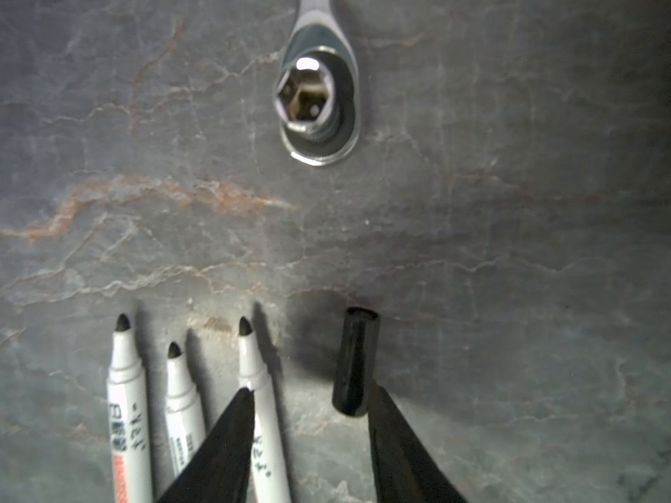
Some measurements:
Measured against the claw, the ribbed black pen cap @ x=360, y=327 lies right.
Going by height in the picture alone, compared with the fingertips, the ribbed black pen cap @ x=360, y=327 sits higher.
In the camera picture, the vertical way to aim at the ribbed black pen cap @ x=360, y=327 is up.
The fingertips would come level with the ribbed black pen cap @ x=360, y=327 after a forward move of 0.016 m.
